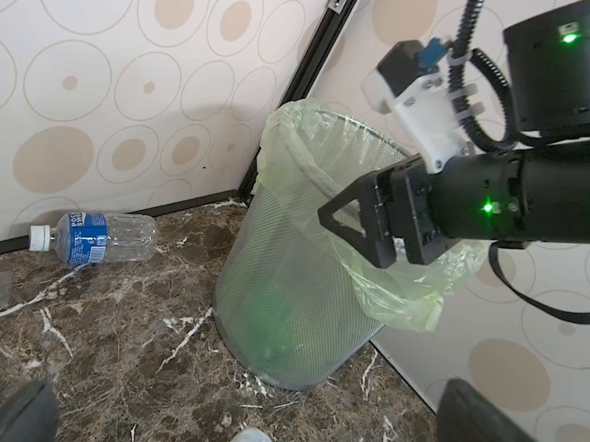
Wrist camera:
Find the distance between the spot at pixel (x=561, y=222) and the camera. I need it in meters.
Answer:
0.238
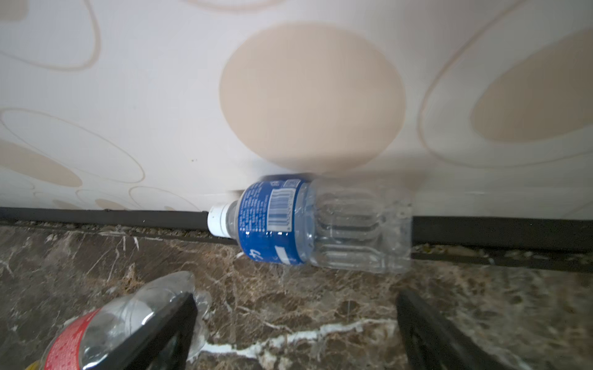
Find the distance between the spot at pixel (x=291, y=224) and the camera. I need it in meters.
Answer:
0.139
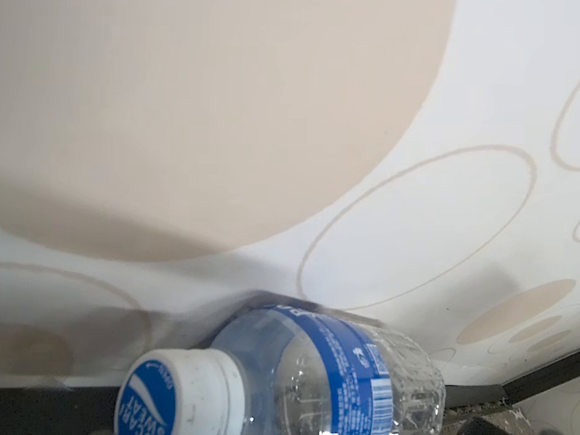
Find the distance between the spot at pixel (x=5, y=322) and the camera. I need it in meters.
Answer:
0.116
